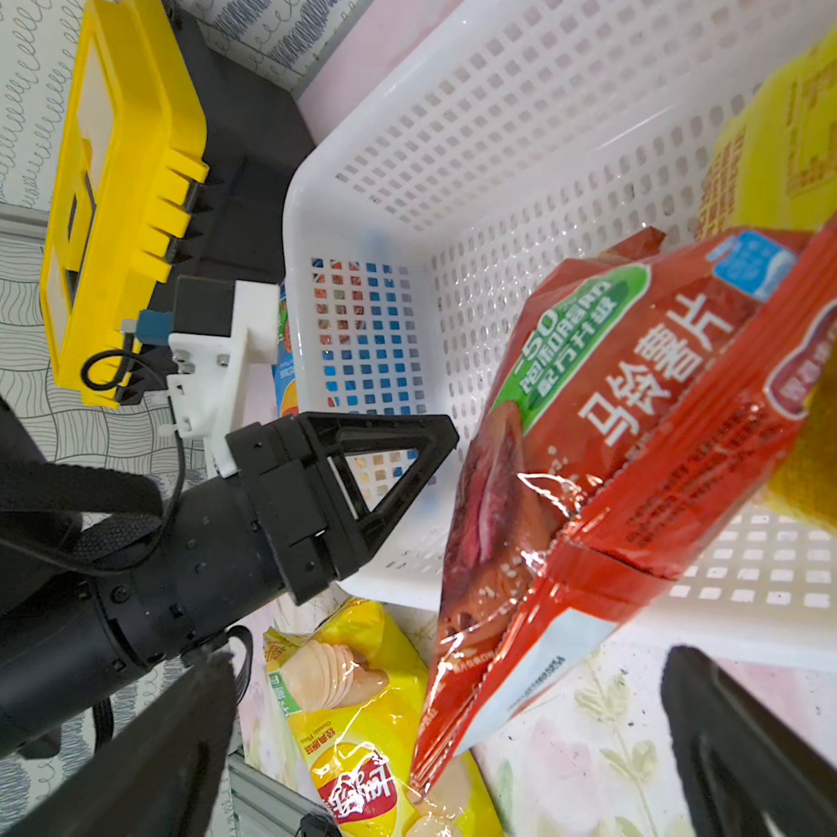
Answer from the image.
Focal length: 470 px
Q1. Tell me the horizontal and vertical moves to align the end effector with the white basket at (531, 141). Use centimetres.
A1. The move is 4.9 centimeters right and 9.6 centimeters up.

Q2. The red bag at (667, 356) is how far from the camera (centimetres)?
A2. Around 10.3 centimeters.

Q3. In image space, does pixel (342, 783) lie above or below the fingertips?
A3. Pixel (342, 783) appears below the fingertips in the photo.

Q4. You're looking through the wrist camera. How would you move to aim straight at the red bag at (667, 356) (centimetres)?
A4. Move the gripper 4.8 centimeters right and 5.1 centimeters up.

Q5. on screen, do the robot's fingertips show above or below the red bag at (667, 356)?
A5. In the picture, the robot's fingertips are below the red bag at (667, 356).

